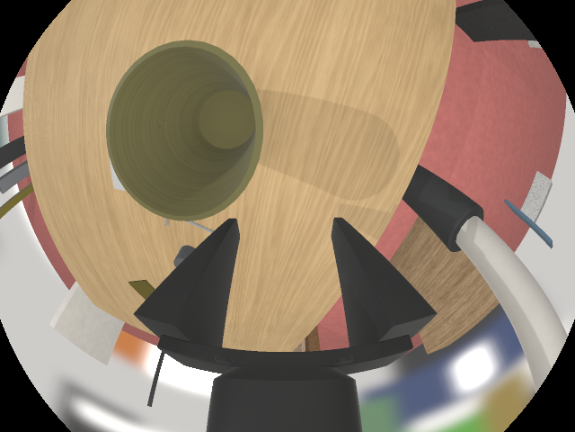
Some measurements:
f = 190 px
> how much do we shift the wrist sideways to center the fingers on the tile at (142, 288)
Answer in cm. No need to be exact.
Something like 29 cm left.
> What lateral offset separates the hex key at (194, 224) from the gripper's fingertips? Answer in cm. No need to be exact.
Close to 11 cm left.
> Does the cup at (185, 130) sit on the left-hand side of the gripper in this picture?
yep
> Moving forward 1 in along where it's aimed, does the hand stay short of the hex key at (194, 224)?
yep
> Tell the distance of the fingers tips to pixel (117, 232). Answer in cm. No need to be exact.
My estimate: 29 cm.
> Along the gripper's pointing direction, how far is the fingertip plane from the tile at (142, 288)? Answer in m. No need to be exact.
0.07 m in the pointing direction.
